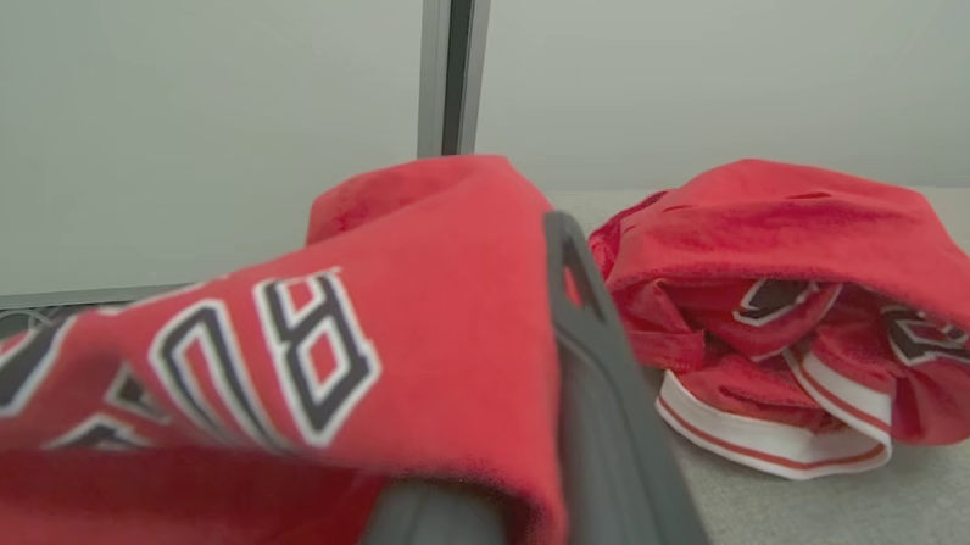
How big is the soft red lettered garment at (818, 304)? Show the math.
Real size ≈ 14.1 cm
Edge pixels: (759, 160), (884, 463)
Size in pixels = √((884 - 759)² + (463 - 160)²) = 328 px
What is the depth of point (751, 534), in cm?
22.7
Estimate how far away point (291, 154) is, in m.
0.701
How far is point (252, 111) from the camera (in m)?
0.664
